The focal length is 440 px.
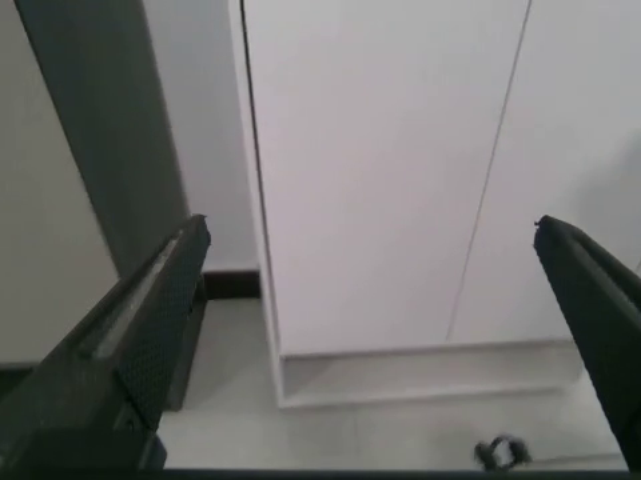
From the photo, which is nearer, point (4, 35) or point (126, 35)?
point (4, 35)

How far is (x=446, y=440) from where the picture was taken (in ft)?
2.215

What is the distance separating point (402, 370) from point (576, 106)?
488 mm

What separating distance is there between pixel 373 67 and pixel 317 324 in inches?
13.85

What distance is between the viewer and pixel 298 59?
419 mm

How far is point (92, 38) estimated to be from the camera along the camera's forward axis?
487 mm

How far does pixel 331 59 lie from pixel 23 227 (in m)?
0.393

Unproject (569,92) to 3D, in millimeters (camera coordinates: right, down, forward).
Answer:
(267, -158, 454)

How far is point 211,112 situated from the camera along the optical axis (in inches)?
28.35

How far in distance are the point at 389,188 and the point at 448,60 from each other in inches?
5.80

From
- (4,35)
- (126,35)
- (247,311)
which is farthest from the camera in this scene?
(247,311)

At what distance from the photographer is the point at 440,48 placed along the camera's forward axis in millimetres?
419

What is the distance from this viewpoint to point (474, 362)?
2.469 feet

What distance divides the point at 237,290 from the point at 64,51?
1.879ft

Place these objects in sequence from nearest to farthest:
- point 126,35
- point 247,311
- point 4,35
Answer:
point 4,35
point 126,35
point 247,311

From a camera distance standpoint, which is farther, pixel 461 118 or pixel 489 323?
pixel 489 323

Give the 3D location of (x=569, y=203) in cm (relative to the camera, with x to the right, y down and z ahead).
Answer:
(31.5, -4.6, 53.4)

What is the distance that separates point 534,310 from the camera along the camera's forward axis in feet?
2.101

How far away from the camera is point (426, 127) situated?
0.461 meters

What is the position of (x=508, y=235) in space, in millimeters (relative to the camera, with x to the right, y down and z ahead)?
(245, -6, 556)

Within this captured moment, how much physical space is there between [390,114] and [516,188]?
0.192 meters

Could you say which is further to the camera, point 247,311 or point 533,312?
point 247,311

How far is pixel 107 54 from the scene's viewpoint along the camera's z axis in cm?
52.0
